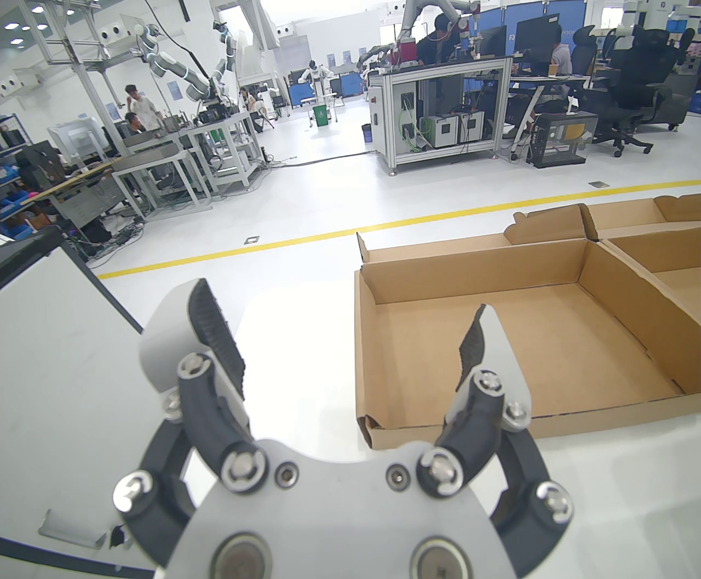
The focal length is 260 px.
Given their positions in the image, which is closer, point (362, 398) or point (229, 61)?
point (362, 398)

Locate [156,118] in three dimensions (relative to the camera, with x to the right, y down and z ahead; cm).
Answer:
(-237.5, -223.9, 317.6)

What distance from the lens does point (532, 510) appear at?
0.192 ft

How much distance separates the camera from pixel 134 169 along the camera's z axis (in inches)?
114.25

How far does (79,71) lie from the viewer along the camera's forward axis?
2.510 meters

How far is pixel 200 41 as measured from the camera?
13.119ft

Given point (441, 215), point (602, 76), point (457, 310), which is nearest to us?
point (457, 310)

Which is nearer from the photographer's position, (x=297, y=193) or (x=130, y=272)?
(x=130, y=272)

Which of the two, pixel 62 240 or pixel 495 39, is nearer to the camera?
pixel 62 240

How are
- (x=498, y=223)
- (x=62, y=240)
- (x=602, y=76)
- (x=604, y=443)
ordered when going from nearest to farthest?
(x=604, y=443)
(x=62, y=240)
(x=498, y=223)
(x=602, y=76)

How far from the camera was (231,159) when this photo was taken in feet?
10.978

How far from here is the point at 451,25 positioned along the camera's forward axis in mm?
2409

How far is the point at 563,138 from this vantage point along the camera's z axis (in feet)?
7.839

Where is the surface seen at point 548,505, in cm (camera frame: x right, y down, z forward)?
(5.1, 5.2, 5.9)

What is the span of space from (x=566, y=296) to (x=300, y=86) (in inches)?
285.50

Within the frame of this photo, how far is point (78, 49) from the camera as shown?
2.608 meters

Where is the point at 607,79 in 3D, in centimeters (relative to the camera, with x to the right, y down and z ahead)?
(262.0, -209.9, 223.2)

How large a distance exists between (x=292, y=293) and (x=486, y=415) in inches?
16.14

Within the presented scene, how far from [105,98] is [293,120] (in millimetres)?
3599

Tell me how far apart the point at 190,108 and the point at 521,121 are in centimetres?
476.6

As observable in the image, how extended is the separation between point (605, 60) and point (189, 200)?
16.124ft

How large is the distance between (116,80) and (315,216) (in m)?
4.202

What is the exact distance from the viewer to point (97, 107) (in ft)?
9.140
